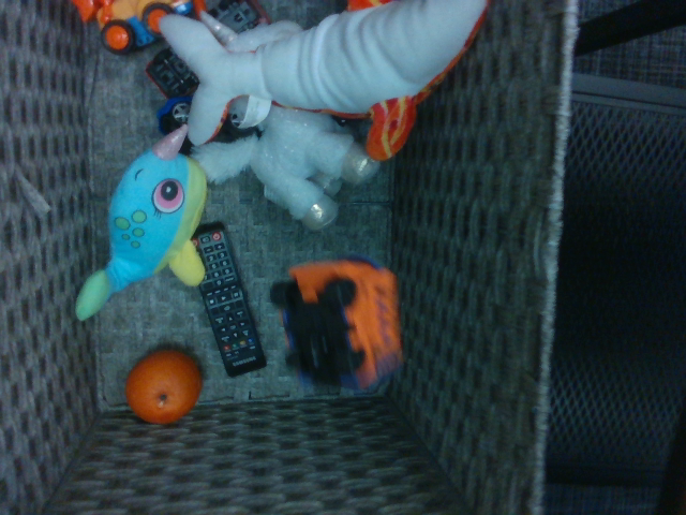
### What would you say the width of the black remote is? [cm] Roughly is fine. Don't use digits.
four centimetres

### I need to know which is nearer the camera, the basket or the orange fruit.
the basket

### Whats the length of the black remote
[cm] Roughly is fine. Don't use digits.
sixteen centimetres

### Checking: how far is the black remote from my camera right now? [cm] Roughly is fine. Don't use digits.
sixty-six centimetres

